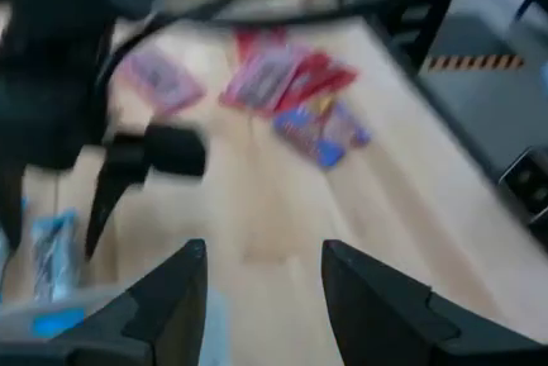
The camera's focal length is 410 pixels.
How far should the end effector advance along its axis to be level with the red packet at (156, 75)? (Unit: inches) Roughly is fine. 14 inches.
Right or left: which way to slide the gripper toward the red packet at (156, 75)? Left.
